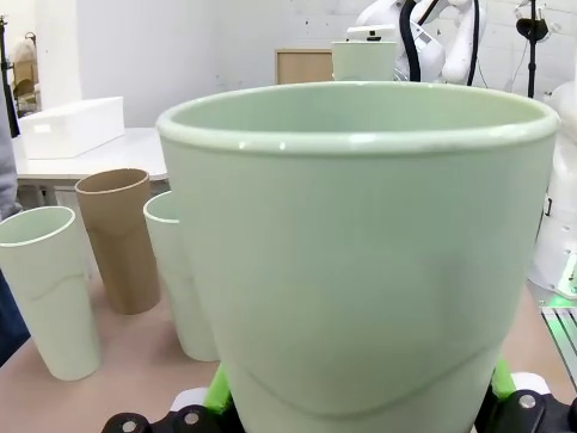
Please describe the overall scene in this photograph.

A gripper with green fingers holds a pale green cup close to the camera, above a pinkish-tan surface on which other pale green cups and a brown cup stand. Behind them are a white table with a white box on it and white robotic equipment. The room has white walls.

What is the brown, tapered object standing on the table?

A cup.

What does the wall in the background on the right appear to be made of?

It appears to be made of bricks or blocks painted white.

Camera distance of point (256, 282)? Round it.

7 centimeters

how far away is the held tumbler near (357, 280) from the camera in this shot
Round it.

6 centimeters

